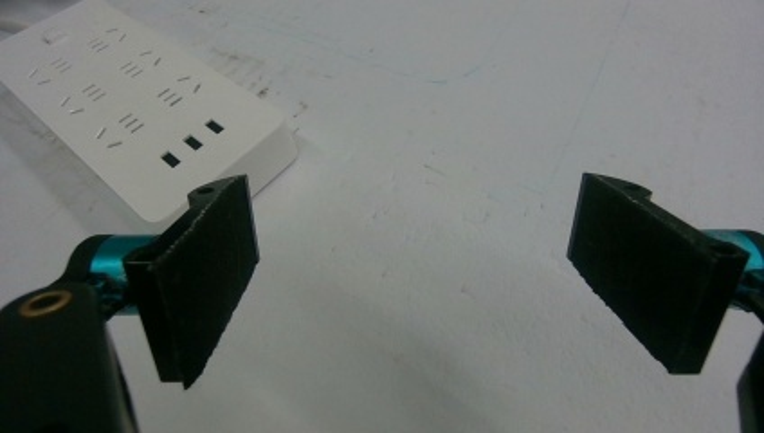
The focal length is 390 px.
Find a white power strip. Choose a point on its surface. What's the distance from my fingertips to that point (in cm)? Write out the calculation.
Where the fingertips would meet: at (412, 238), depth: about 11.2 cm
White power strip: at (168, 130), depth: about 20.8 cm
Ahead = object depth - fingertip depth = 20.8 - 11.2 = 9.6 cm
Right of the fingertips: about -12.2 cm
Down from the fingertips: about -5.2 cm
Total distance = sqrt(ahead^2 + right^2 + down^2) = sqrt(9.6^2 + (-12.2)^2 + (-5.2)^2) = 16.4 cm
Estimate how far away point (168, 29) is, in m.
0.312
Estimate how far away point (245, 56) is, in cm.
28.7
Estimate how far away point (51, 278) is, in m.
0.198
